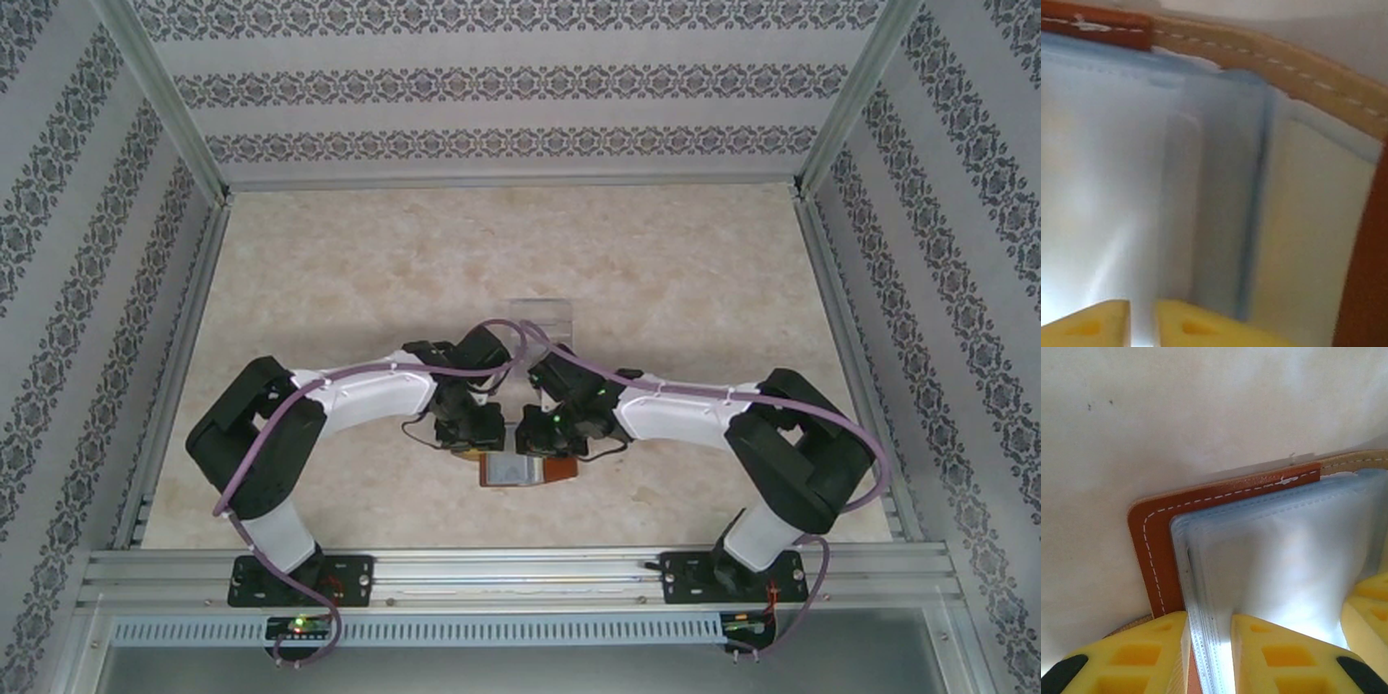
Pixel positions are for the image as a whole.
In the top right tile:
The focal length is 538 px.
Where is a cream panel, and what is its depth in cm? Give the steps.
Location: (1309, 225)
Opposite edges: (1265, 216), (1354, 238)
Size in the image = sqrt((1354 - 1265)^2 + (238 - 216)^2) = 92 px
Real size ≈ 1.4 cm
Depth = focal length * real size / size in the image = 538 * 1.4 / 92 = 8.2 cm
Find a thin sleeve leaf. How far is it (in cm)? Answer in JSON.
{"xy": [1071, 160], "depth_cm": 9.5}
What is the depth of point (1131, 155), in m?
0.09
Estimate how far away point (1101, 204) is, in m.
0.09
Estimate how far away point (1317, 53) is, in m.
0.08
